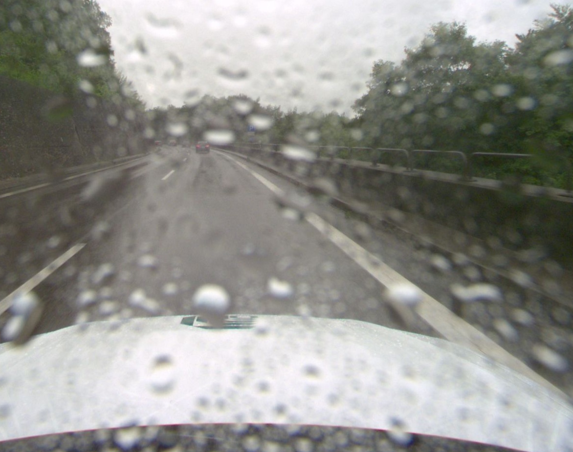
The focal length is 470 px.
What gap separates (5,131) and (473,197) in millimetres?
16493

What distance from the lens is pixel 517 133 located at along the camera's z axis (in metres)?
34.5

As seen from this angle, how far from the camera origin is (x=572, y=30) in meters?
33.1

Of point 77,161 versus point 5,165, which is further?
point 77,161

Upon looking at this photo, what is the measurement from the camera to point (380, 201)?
10198 millimetres

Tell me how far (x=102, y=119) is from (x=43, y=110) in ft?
44.9

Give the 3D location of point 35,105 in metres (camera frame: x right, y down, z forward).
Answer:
(-11.89, -5.49, 20.36)

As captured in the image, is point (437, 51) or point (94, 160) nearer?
point (94, 160)

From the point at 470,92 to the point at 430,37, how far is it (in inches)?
172

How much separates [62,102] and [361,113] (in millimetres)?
20603

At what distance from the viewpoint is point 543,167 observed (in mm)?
28933

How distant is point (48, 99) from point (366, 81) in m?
21.6

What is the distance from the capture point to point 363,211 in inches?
362

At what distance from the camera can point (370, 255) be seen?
655 centimetres

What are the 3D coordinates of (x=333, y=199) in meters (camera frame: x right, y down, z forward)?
(0.99, -0.64, 11.22)

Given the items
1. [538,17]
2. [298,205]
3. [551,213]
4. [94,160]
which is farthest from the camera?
[538,17]

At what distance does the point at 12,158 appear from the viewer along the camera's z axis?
16.5 metres

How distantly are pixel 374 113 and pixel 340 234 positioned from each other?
85.5 ft

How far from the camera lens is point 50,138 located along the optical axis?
21066mm

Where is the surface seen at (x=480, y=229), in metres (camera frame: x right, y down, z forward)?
(2.47, -0.02, 6.82)

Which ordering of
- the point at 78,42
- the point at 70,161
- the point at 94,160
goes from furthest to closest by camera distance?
the point at 78,42 → the point at 94,160 → the point at 70,161

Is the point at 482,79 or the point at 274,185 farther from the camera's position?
the point at 482,79

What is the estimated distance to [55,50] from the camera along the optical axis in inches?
1347
